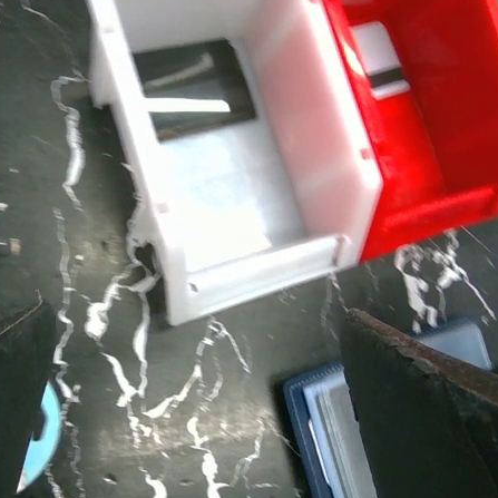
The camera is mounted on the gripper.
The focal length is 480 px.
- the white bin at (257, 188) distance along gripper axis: 15.5 cm
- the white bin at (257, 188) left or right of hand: right
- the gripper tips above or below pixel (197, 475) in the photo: above
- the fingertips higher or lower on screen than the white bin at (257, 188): lower
